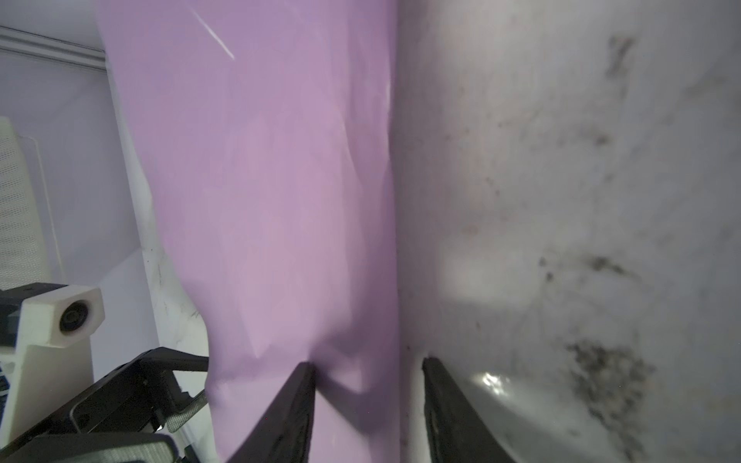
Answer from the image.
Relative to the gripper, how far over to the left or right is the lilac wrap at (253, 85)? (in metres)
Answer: 0.032 left
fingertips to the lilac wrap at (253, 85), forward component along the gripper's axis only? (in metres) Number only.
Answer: 0.026
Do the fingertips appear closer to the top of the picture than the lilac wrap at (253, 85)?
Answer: no
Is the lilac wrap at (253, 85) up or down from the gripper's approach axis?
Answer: up
